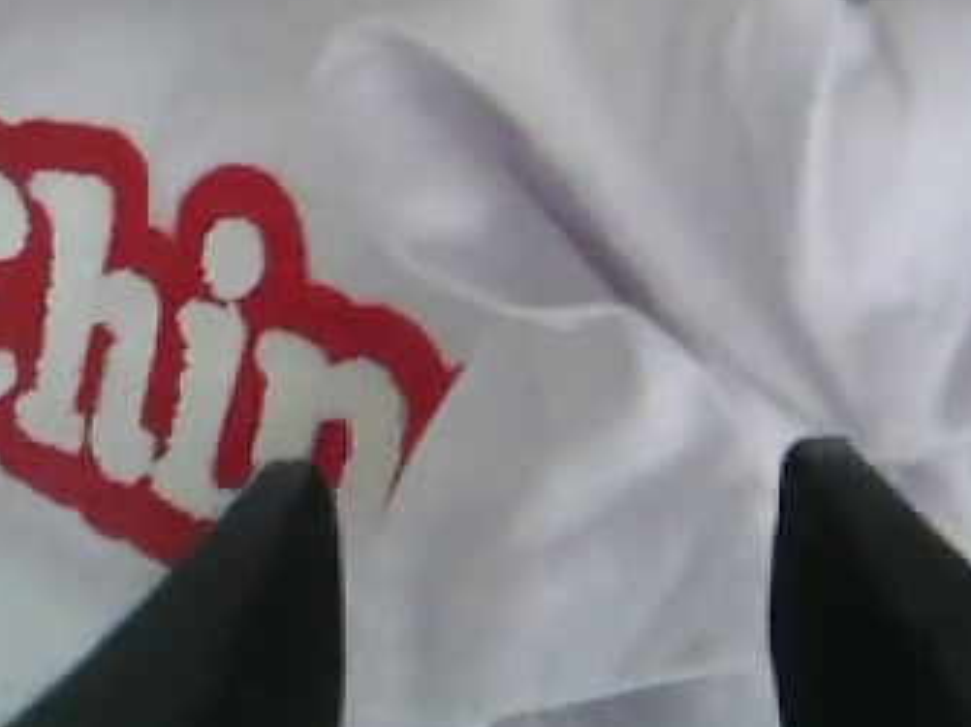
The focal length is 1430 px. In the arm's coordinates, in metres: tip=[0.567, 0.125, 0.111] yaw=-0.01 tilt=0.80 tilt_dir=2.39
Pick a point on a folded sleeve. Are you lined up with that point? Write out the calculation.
Folded sleeve: at (777, 178)
Going straight down, the gripper lands at: (951, 511)
Error right in the picture ≈ -0.006 m
Error up in the picture ≈ 0.041 m
Picture right, in the arm's axes = (cos(yaw), sin(yaw)) = (cos(-0.01), sin(-0.01)) = (1.000, -0.010)
Picture up, in the arm's axes = (-sin(yaw), cos(yaw)) = (0.010, 1.000)
Move = error right × picture right + error up × picture up = -0.006 × (1.000, -0.010) + 0.041 × (0.010, 1.000) = (-0.006, 0.041) m
New position = tip + move = (0.567, 0.125) + (-0.006, 0.041) = (0.561, 0.166) m
Length of the move = √((-0.006)² + 0.041²) = 0.041 m
Lined up (within 0.02 m)? 0.041 ≥ 0.02, so no
